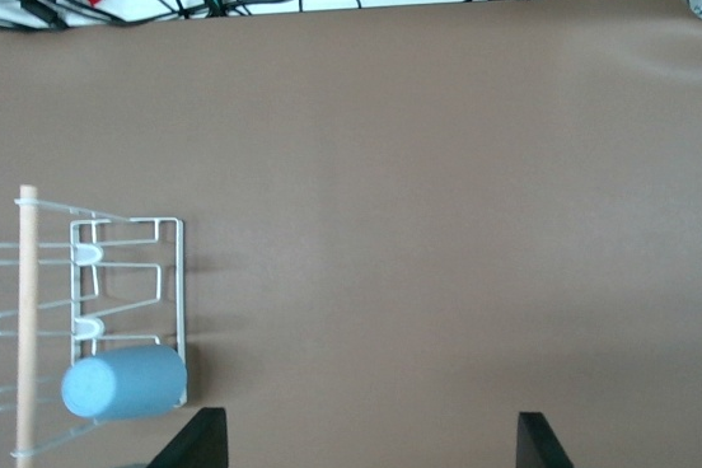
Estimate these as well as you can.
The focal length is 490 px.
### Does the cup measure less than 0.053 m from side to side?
No

